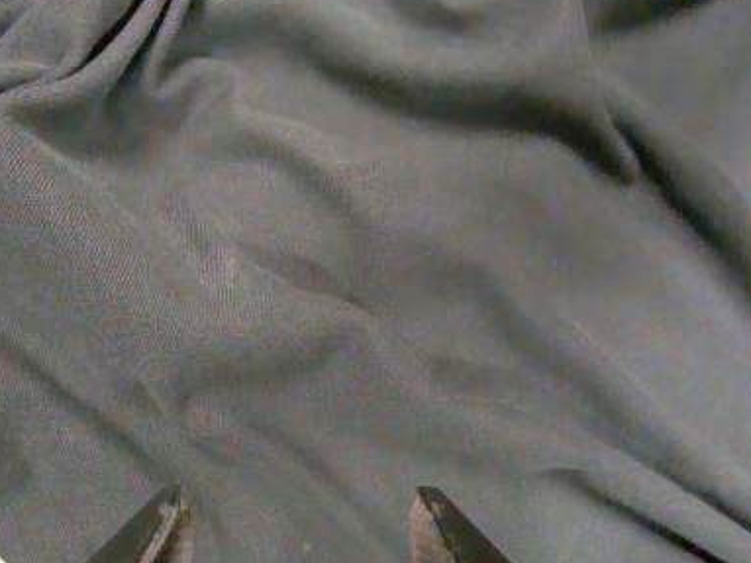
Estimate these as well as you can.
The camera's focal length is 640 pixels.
axial distance tip to the garment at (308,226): 127mm
pre-approach TCP alignment for the garment: right 1mm / up 0mm
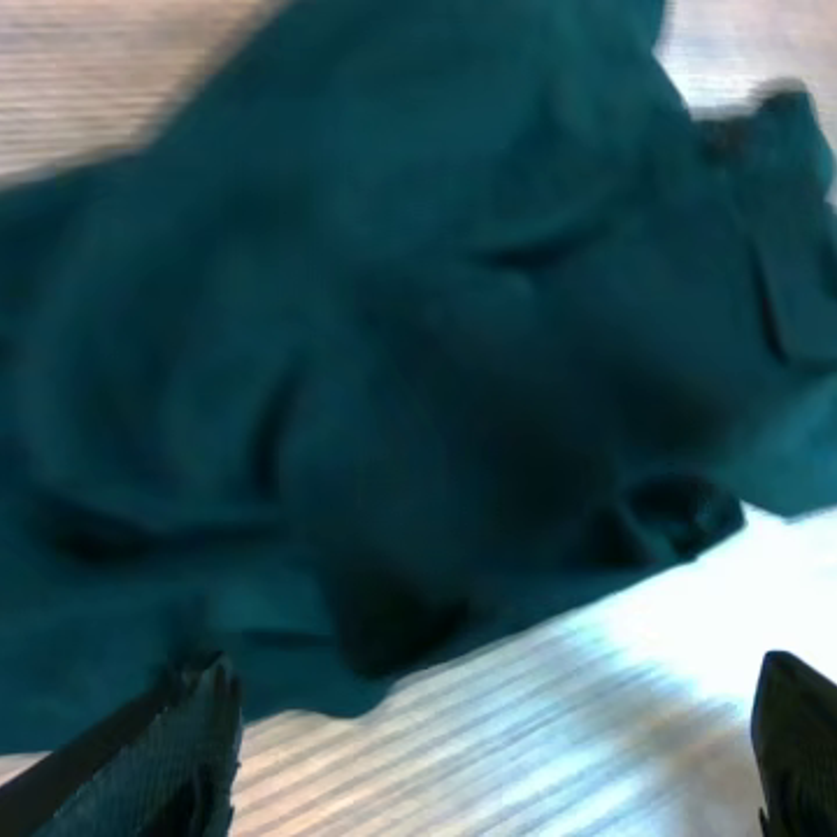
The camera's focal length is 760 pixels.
axial distance tip to the green cloth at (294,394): 145mm
